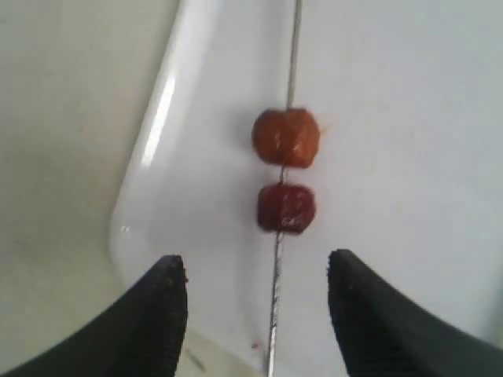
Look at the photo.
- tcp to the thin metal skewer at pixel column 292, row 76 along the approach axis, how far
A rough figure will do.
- The remaining forward travel before the fingers are even with the thin metal skewer at pixel column 292, row 76 is 8 cm.
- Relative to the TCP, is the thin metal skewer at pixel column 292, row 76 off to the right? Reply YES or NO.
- YES
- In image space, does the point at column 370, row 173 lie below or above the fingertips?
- The point at column 370, row 173 appears above the fingertips in the photo.
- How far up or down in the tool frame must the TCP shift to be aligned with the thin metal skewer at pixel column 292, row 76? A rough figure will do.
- For the arm to point straight at the thin metal skewer at pixel column 292, row 76, its up/down shift in the gripper's own frame is 5 cm up.
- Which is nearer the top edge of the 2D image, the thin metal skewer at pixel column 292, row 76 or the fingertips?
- The thin metal skewer at pixel column 292, row 76 is closer to the top edge than the fingertips.
